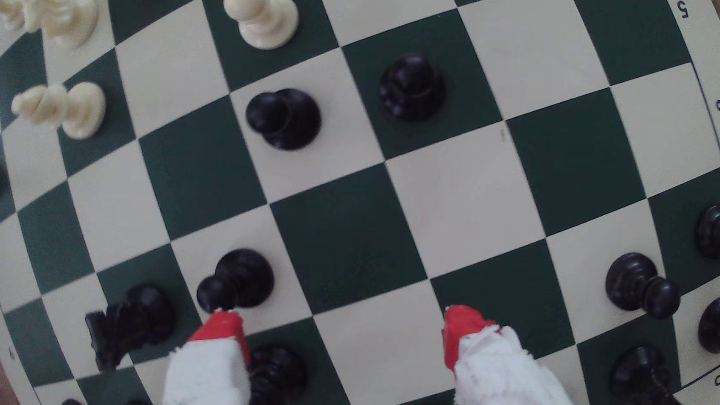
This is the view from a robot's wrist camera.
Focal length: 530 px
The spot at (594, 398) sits 5.8 in from the camera.
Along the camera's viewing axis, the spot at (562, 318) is 5.8 in out.
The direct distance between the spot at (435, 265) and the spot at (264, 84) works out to 2.9 in.
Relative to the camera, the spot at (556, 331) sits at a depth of 5.8 in.
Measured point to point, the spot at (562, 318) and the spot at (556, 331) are 0.2 in apart.
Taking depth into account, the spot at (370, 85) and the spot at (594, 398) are 4.8 in apart.
